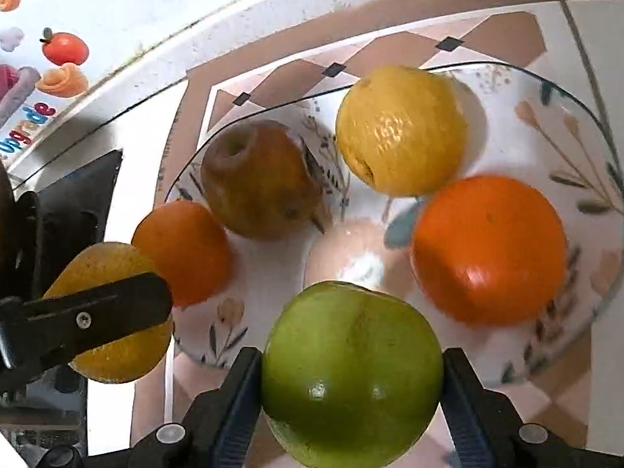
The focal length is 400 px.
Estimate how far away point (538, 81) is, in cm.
16.2
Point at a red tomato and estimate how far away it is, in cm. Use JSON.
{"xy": [62, 48], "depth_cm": 28.6}
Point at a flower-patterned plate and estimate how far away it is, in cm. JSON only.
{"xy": [533, 132], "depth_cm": 17.4}
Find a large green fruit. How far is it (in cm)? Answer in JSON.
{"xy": [351, 359], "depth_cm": 9.2}
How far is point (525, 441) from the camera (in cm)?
6.8
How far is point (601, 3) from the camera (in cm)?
18.1
